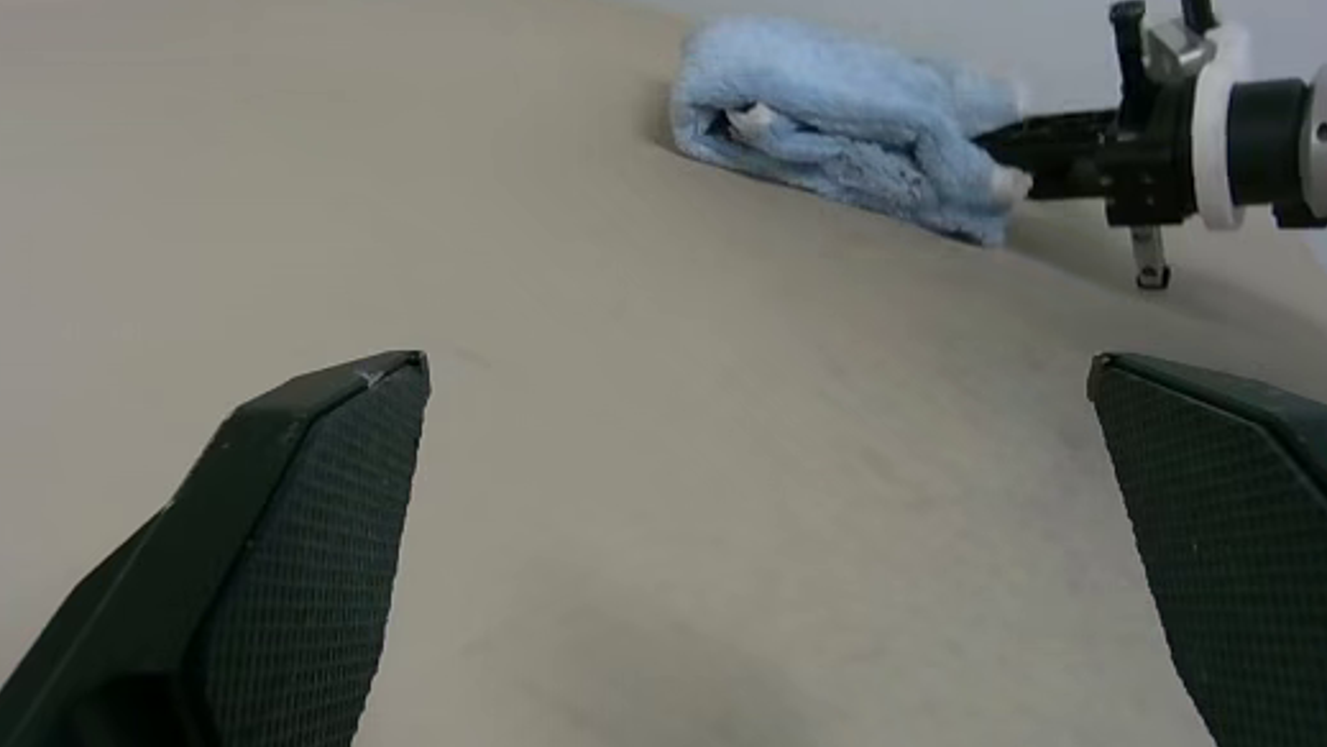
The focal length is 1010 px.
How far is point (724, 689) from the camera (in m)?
0.167
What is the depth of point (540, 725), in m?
0.152
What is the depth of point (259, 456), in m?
0.073
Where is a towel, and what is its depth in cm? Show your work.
Position in the image: (847, 129)
Edges: (679, 69), (1010, 169)
Apparent size = sqrt((1010 - 679)^2 + (169 - 69)^2) = 346 px
Actual size: about 14.3 cm
Depth = focal length * actual size / apparent size = 1010 * 14.3 / 346 = 41.7 cm
